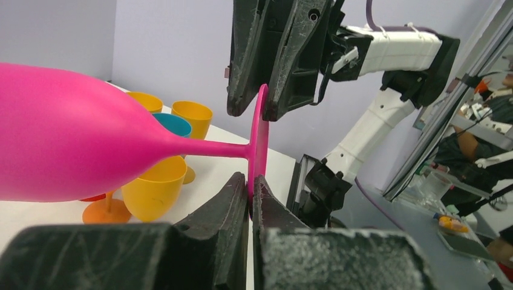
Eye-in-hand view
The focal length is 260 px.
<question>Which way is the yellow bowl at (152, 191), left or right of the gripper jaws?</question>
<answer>left</answer>
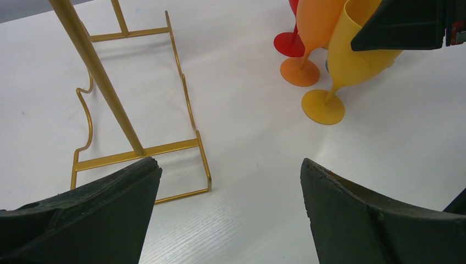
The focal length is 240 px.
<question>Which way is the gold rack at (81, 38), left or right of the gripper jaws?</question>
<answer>left</answer>
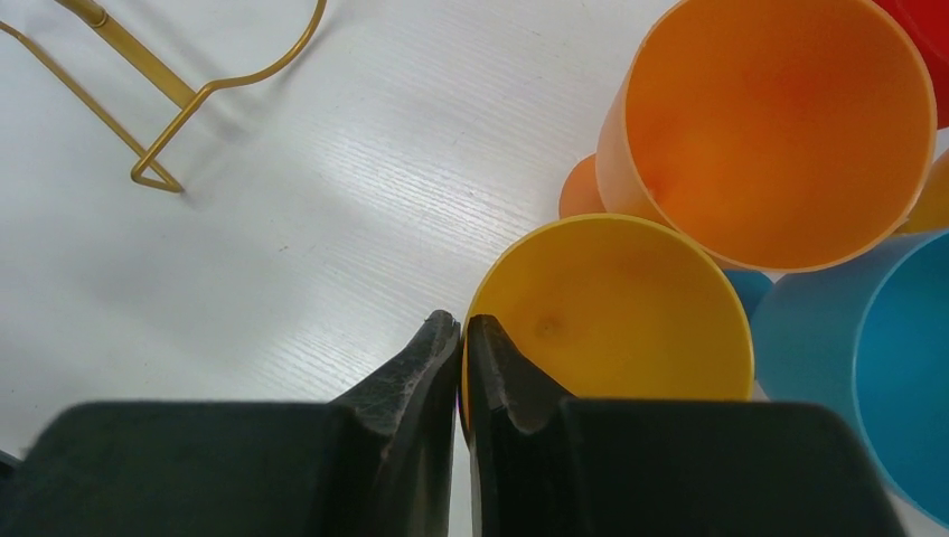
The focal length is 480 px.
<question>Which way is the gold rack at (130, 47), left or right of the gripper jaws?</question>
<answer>left</answer>
